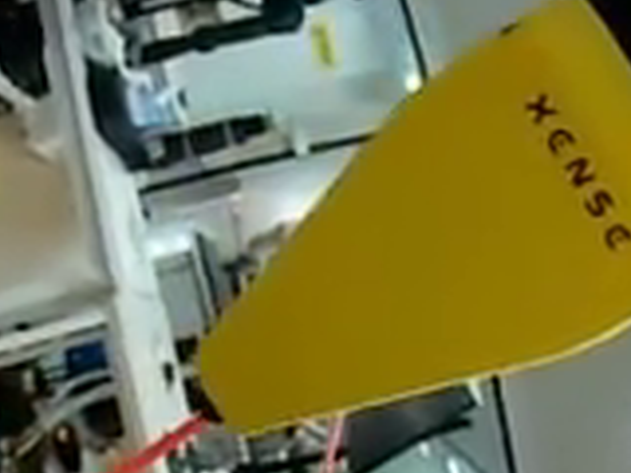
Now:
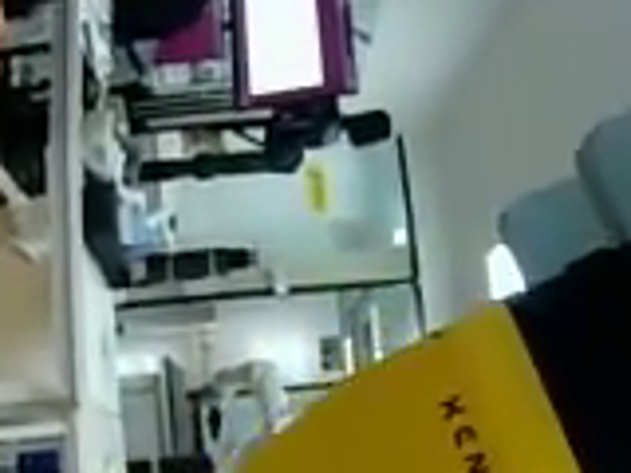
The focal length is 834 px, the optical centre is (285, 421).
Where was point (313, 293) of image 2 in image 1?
[335, 148]
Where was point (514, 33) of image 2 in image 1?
out of view
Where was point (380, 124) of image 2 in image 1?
out of view
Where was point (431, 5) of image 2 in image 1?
out of view
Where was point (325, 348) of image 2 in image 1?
hidden
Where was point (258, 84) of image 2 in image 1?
out of view
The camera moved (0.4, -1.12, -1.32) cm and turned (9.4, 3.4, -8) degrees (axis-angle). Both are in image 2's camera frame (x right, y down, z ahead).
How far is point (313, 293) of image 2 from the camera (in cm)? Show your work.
Match in image 1: (335, 148)
Lens distortion: too large to triangulate
Depth by eye ≈ 561.7 cm
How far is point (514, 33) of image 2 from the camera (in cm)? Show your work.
Match in image 1: out of view, so can't triangulate
Depth by eye ≈ 411.4 cm
